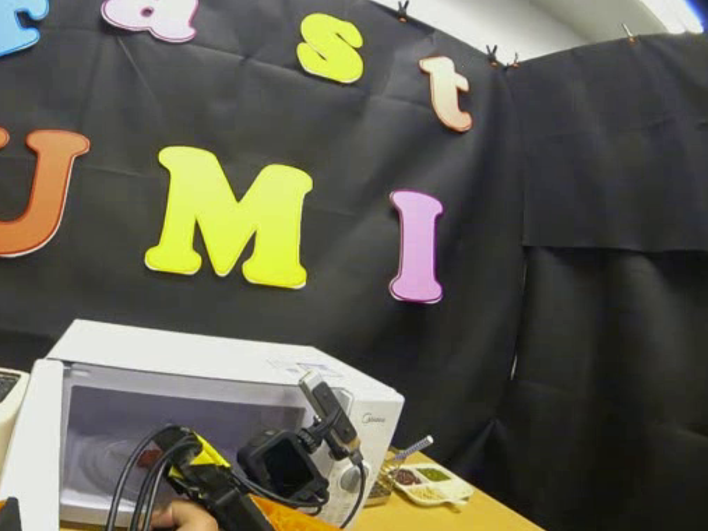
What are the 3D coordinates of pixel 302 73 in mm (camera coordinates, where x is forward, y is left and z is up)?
(949, 72, 495)

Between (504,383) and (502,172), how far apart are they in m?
0.623

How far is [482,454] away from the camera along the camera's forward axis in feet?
3.779

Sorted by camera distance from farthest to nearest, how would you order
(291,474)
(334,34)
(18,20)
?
(334,34) > (18,20) > (291,474)

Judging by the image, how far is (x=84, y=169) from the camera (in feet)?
2.280

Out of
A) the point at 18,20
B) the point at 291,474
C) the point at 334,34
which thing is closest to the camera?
the point at 291,474

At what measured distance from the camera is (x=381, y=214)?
39.80 inches

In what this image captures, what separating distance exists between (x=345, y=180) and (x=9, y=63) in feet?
2.482

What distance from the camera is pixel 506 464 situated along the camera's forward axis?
1.096 metres

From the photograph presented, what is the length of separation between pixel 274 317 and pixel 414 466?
44.3 centimetres

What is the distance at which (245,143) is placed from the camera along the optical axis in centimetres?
87.3

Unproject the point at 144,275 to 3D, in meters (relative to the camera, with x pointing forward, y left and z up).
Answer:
(0.752, 0.382, -0.019)

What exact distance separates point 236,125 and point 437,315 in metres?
0.654

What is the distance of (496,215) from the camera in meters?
1.169

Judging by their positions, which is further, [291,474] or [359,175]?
[359,175]

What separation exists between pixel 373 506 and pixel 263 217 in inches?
24.96

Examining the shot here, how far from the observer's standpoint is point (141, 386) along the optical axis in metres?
0.385

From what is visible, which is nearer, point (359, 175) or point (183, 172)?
point (183, 172)

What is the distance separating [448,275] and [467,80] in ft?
2.101

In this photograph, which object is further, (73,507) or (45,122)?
(45,122)

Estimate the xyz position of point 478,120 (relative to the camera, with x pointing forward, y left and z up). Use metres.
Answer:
(1.180, -0.393, 0.444)

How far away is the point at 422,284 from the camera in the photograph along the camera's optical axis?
1.043 m

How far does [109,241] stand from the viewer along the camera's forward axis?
2.352 feet
